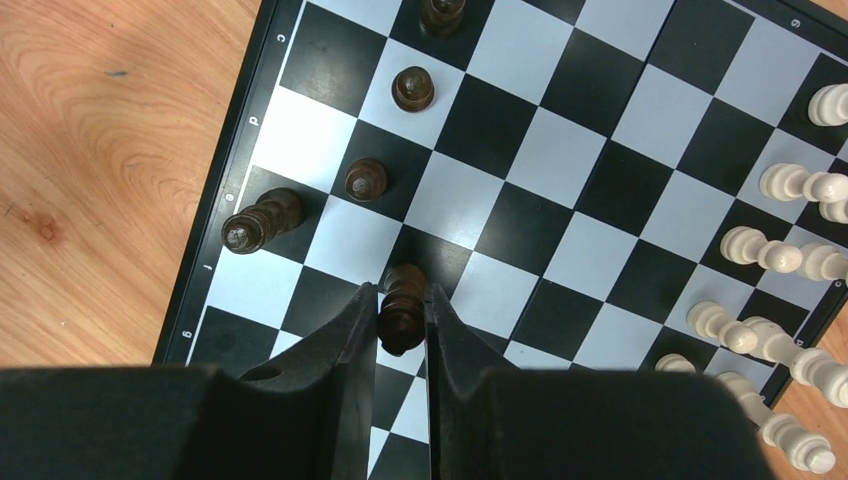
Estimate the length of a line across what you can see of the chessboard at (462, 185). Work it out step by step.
Actual size ≈ 25.4 cm
Edge pixels: (210, 172), (814, 204)
Size in the image = √((814 − 210)² + (204 − 172)²) = 605 px
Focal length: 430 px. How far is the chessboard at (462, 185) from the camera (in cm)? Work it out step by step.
Distance = focal length × actual size ÷ size in the image = 430 × 25.4 ÷ 605 = 18.1 cm
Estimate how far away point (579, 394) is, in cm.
3.2
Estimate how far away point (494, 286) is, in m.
0.185
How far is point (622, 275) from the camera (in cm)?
18.7
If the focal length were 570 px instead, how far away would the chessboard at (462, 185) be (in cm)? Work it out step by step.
Distance = focal length × actual size ÷ size in the image = 570 × 25.4 ÷ 605 = 23.9 cm
